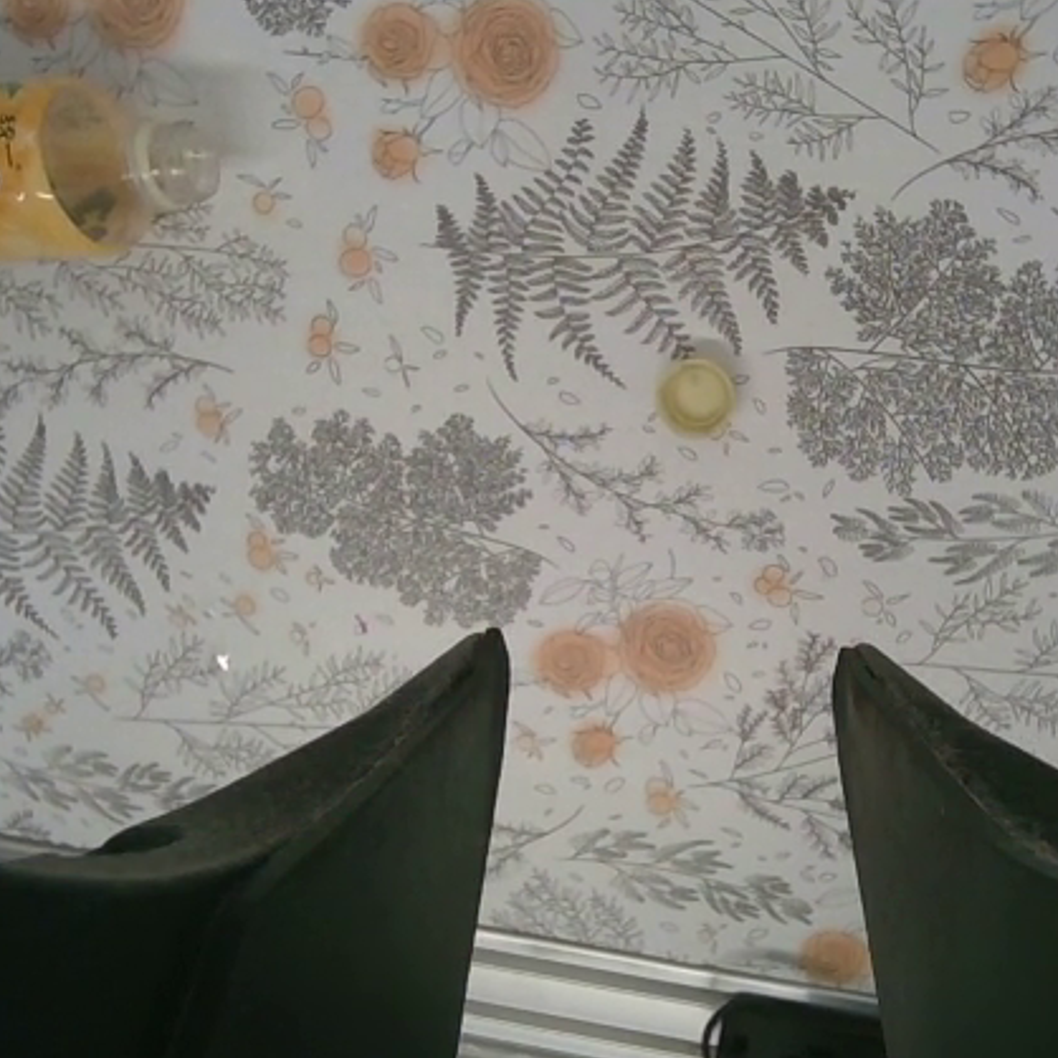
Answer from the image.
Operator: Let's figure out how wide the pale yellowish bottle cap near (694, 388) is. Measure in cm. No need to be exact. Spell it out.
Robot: three centimetres
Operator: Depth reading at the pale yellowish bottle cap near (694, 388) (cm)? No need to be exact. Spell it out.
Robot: thirty-nine centimetres
